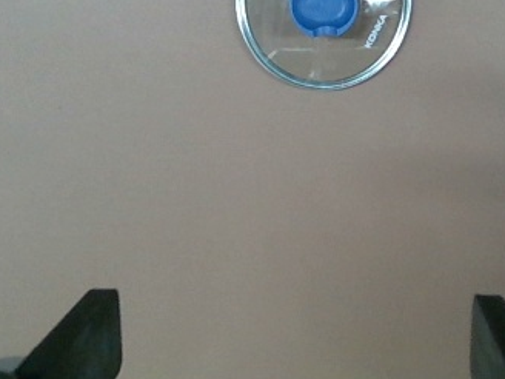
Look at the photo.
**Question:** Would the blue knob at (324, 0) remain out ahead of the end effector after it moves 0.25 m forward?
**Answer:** yes

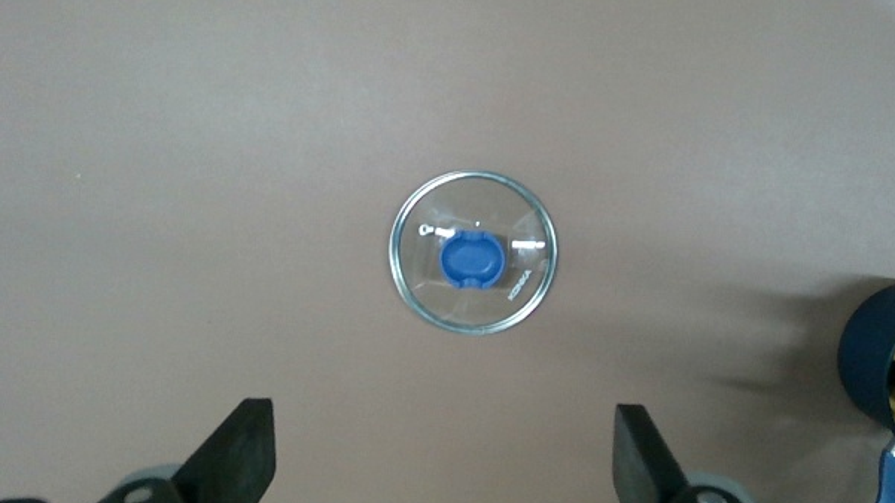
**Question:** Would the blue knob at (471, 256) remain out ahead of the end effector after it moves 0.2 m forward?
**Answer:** yes

